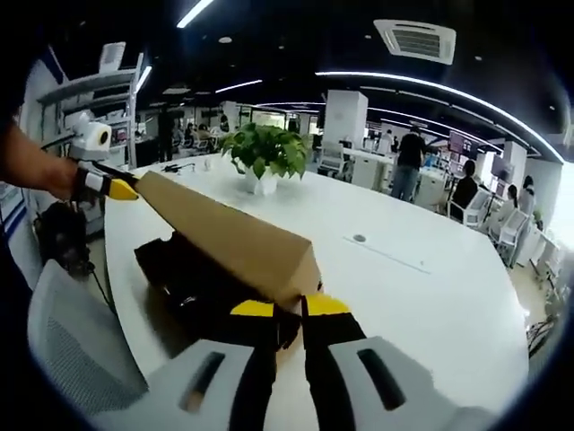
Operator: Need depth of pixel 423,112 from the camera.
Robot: Approx. 425.5 centimeters
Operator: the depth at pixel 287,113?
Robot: Approx. 592.1 centimeters
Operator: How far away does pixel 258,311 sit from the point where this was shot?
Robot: Approx. 8.4 centimeters
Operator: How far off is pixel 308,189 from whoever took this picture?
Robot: Approx. 93.1 centimeters
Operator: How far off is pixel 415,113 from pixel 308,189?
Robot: Approx. 611.3 centimeters
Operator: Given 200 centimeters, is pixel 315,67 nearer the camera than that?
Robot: No
